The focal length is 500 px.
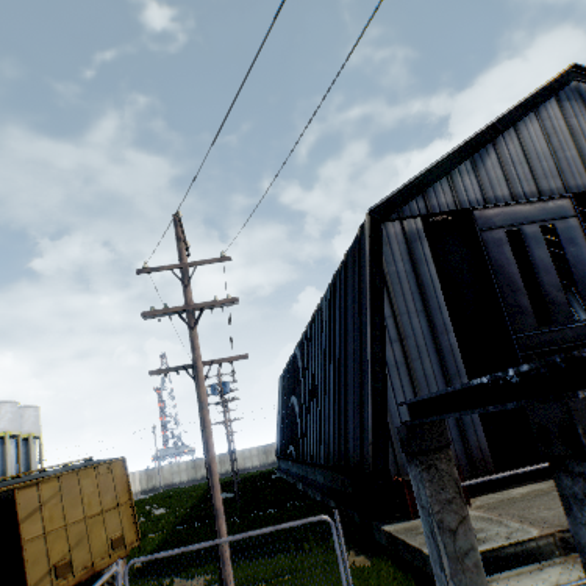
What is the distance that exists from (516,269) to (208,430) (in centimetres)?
1435

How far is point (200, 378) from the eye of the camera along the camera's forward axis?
11.7 meters

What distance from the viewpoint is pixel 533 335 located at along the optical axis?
1914 centimetres

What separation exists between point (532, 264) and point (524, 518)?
10589mm

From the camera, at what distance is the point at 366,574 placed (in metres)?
12.5

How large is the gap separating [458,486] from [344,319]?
18893mm

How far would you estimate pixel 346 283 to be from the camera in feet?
76.9

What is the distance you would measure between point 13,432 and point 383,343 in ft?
147

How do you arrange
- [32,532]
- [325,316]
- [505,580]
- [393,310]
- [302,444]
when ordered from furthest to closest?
[302,444] > [325,316] > [393,310] > [32,532] > [505,580]

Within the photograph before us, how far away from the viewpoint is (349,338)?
2213 cm

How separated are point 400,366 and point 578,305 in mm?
31466

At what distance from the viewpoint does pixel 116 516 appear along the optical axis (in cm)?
1843

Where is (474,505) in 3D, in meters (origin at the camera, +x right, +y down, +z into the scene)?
(5.69, 6.64, 15.75)

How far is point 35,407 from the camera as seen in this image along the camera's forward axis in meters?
55.3

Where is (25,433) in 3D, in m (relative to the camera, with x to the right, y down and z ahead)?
(-28.48, 14.98, 53.62)

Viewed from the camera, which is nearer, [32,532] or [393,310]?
[32,532]

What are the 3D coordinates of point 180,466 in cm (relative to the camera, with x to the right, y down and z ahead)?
(-1707, 2639, 7664)

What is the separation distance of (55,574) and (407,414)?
12.3 metres

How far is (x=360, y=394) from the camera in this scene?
19029 millimetres

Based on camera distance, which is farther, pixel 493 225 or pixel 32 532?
pixel 493 225

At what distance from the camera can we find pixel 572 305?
141 feet

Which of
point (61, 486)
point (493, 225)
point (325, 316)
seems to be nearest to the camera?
point (61, 486)

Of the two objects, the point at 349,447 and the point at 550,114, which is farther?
the point at 550,114
